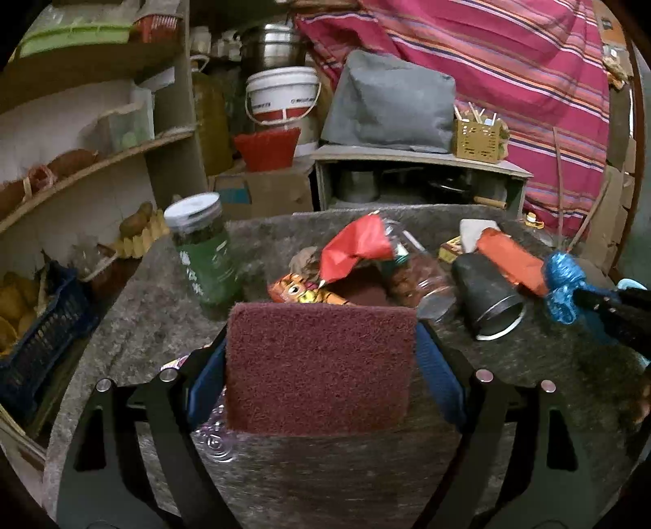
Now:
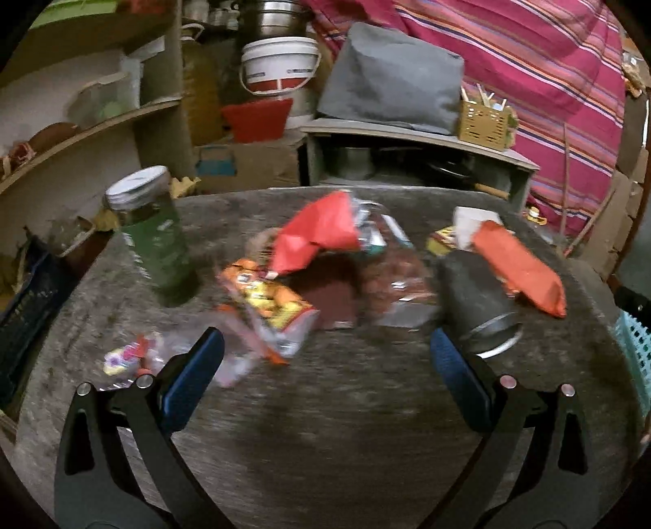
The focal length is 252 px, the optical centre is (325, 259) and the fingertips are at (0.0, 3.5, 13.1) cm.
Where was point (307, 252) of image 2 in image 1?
[347, 264]
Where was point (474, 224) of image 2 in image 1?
[478, 232]
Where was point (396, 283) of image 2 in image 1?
[422, 283]
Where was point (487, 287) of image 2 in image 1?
[494, 278]
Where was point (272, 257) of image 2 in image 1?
[316, 270]
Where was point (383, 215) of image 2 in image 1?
[402, 231]
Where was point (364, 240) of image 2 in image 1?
[395, 251]
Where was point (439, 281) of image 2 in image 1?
[454, 280]
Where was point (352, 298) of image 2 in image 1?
[386, 298]
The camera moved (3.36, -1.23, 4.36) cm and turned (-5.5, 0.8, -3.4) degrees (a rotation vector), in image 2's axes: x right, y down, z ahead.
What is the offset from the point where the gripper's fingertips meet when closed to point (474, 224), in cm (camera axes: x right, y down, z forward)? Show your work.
Match in image 1: (478, 232)
Lens distortion: too large to triangulate
Depth ≈ 23.7 cm
Right of the camera ≈ 16.2 cm
Down from the camera ≈ -3.7 cm
From the fingertips = (right, down, depth) - fingertips = (16.2, -3.7, 23.7) - (0.0, 3.5, 13.1) = (16.2, -7.2, 10.6) cm
Is that point where the fingertips would close? no
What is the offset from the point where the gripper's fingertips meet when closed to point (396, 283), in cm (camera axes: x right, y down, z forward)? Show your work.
Match in image 1: (422, 283)
Lens distortion: too large to triangulate
Depth ≈ 17.7 cm
Right of the camera ≈ 5.2 cm
Down from the camera ≈ 1.8 cm
From the fingertips = (right, down, depth) - fingertips = (5.2, 1.8, 17.7) - (0.0, 3.5, 13.1) = (5.2, -1.7, 4.6) cm
Is that point where the fingertips would close? no
